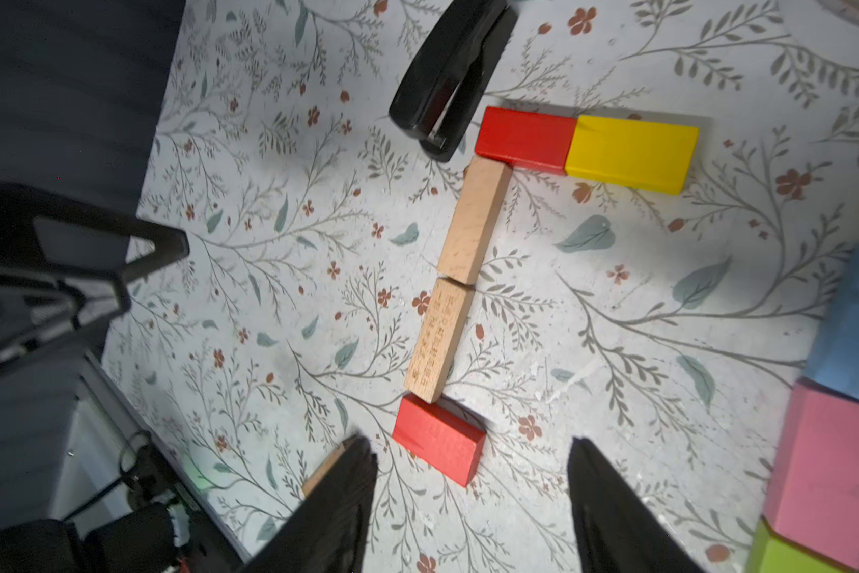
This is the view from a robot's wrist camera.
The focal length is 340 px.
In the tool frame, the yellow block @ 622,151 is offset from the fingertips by 7.9 centimeters to the right, 5.5 centimeters up and 12.9 centimeters forward.
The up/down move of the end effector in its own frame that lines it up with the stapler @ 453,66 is 9.4 centimeters up.
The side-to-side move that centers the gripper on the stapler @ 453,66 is 1.4 centimeters to the left.
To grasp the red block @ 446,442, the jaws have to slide left.
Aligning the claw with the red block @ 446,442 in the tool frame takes 1.9 centimeters to the left and 10.6 centimeters down.
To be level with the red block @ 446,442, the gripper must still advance 8.5 centimeters.
